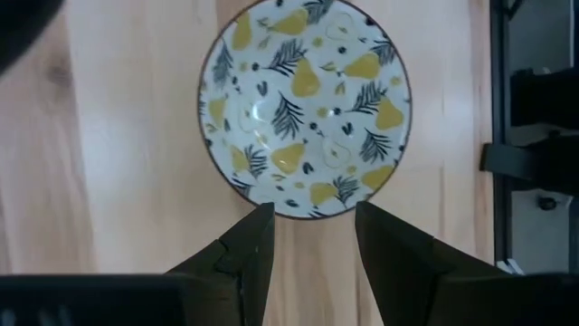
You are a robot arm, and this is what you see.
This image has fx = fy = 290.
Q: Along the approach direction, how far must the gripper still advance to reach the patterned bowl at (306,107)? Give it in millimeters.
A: approx. 106 millimeters
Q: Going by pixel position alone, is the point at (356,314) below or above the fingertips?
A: below
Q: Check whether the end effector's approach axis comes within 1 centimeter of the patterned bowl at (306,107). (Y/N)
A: N
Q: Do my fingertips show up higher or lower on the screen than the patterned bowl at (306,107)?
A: lower
